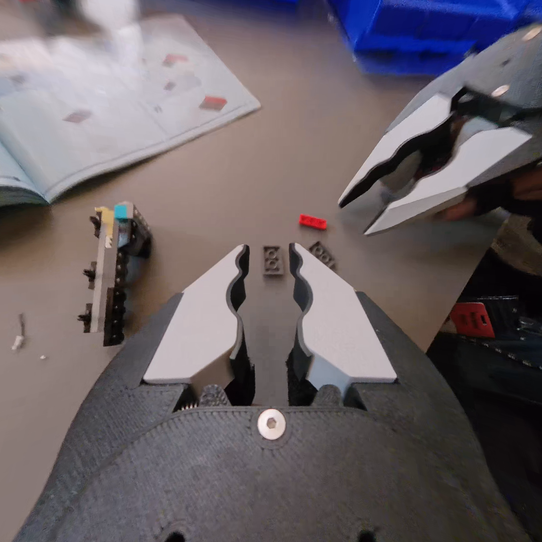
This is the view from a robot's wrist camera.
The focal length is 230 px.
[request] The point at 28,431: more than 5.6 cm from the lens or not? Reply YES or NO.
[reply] YES
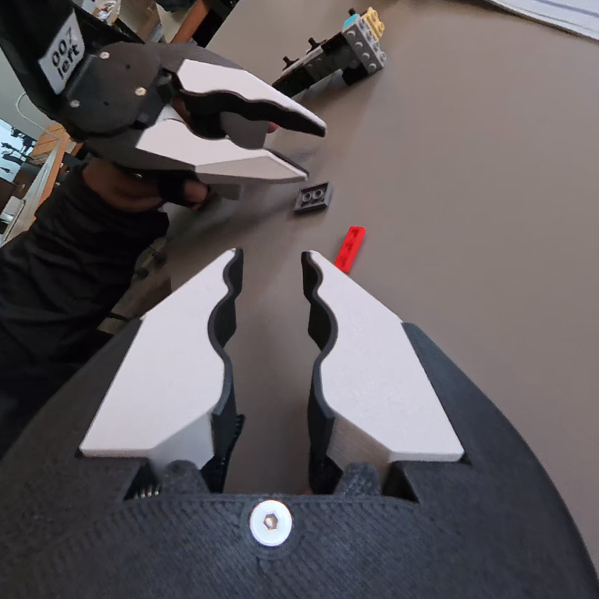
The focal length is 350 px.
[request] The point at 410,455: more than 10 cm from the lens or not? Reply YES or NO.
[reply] NO
